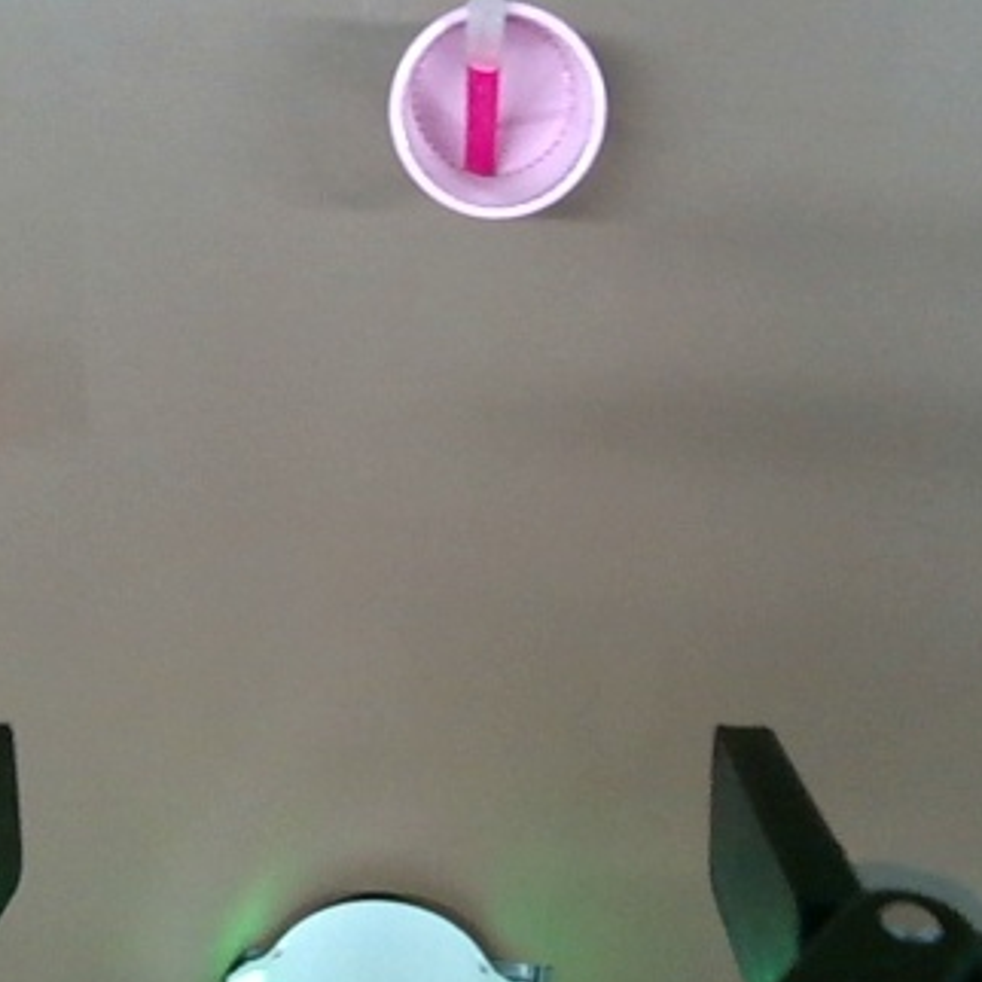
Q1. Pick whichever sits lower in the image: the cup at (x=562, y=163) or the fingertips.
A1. the fingertips

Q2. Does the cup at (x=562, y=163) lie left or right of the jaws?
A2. right

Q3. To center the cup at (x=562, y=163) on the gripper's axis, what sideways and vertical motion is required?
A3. 6.4 cm to the right / 11.4 cm up

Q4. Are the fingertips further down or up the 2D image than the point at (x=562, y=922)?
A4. up

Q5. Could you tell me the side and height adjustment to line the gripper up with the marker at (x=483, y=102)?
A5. 2.8 cm to the right / 14.1 cm up

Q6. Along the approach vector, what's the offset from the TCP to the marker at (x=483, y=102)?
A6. roughly 37.6 cm

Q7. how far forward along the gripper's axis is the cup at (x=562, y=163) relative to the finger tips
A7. roughly 37.6 cm

